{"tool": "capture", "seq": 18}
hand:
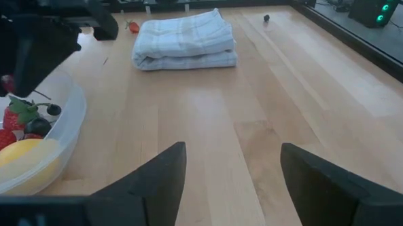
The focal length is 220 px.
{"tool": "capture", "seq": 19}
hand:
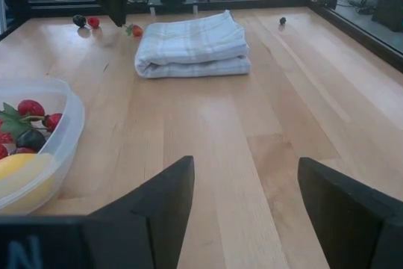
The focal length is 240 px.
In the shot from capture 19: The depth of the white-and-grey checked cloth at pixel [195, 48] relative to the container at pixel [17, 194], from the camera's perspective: farther.
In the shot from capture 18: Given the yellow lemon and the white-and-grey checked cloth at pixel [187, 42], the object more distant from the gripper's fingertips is the white-and-grey checked cloth.
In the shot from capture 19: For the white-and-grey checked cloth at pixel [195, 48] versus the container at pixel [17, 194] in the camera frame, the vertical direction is up.
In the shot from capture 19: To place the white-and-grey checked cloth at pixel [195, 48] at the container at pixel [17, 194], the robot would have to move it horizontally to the left in the image.
